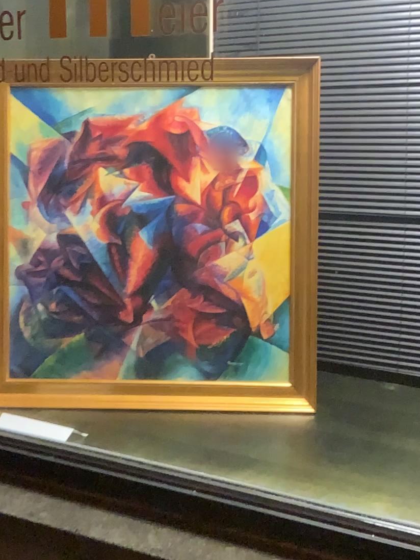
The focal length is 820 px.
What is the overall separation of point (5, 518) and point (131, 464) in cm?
29

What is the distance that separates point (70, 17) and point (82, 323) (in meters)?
0.80

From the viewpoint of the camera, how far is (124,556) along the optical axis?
1.66m

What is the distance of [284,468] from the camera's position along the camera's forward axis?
5.90 ft

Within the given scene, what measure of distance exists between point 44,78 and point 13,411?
83 centimetres

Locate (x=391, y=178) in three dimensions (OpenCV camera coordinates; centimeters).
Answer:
(31, -18, 140)

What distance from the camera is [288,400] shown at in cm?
193

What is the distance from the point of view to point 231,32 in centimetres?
223

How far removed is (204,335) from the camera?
2.17 m

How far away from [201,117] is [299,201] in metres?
0.37

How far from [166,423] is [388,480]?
1.75ft

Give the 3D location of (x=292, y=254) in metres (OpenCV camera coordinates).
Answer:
(0.16, -0.05, 1.60)

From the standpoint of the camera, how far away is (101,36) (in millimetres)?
2134

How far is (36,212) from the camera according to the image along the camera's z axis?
84.9 inches

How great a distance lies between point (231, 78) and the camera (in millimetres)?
1648

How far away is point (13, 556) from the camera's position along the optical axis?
1.85 m

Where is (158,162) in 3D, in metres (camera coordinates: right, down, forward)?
(-0.14, -0.31, 2.14)
